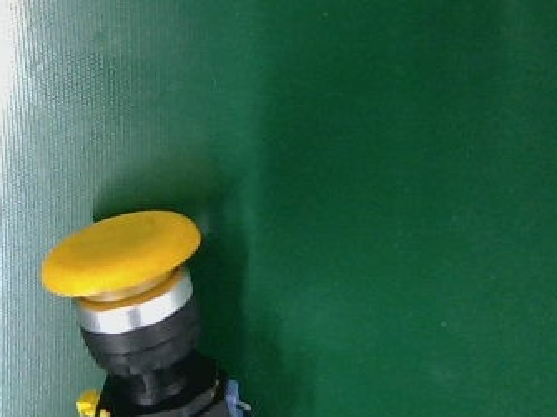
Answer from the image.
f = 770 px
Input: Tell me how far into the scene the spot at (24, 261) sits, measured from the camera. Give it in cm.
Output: 20.4 cm
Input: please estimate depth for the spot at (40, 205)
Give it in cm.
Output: 19.8 cm
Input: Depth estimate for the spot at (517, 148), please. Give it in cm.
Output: 19.0 cm
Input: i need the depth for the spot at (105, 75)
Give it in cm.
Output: 18.6 cm
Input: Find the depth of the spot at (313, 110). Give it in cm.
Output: 18.8 cm
